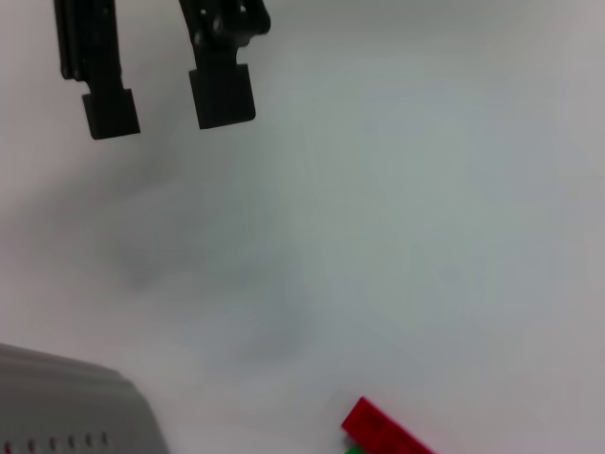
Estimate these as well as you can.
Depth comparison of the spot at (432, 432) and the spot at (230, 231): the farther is the spot at (230, 231).
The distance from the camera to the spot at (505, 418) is 0.229m.
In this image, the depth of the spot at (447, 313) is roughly 0.244m.
